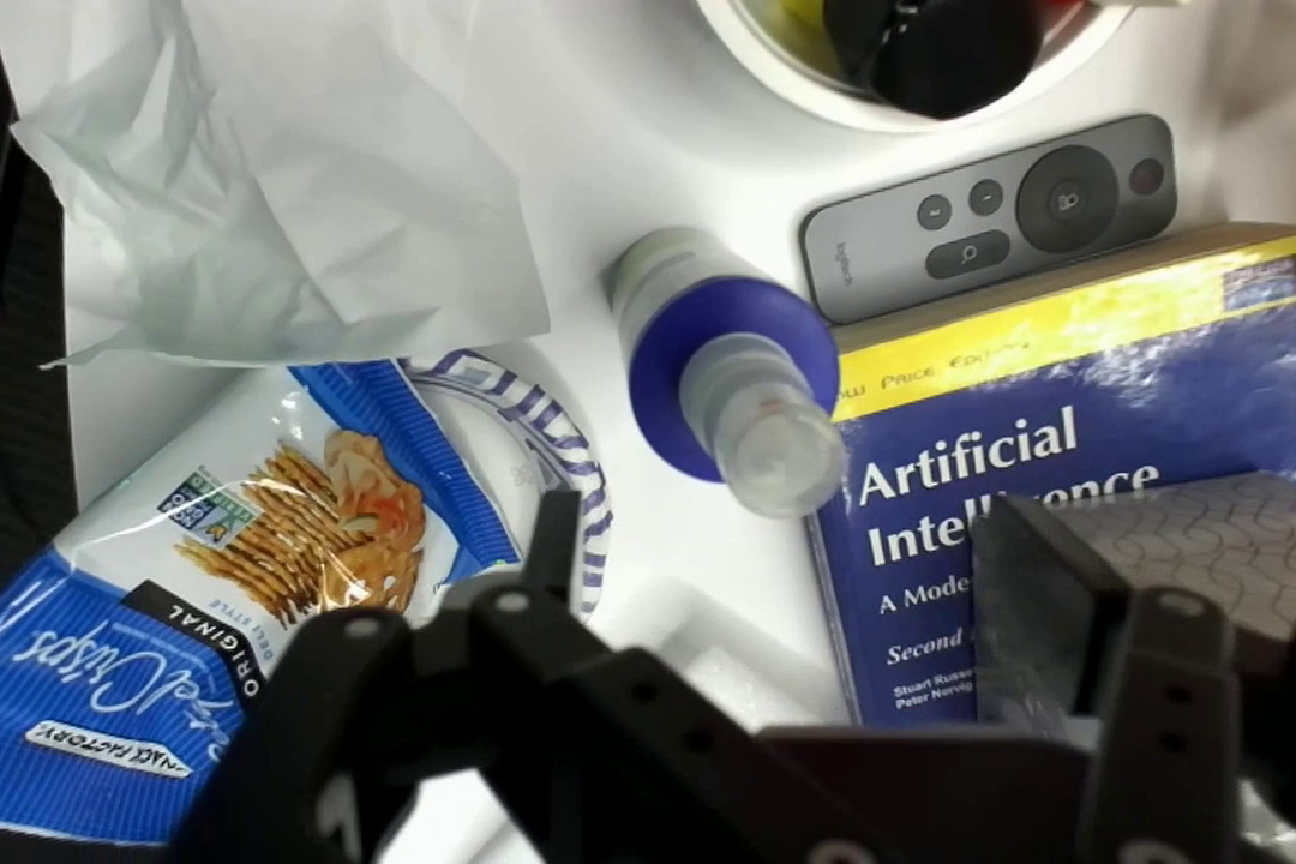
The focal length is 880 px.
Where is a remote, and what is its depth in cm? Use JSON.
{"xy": [989, 219], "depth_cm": 32.8}
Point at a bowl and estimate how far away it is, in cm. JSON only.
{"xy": [828, 101], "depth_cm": 26.4}
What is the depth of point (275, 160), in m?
0.261
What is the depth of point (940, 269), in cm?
33.2
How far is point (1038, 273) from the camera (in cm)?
33.5
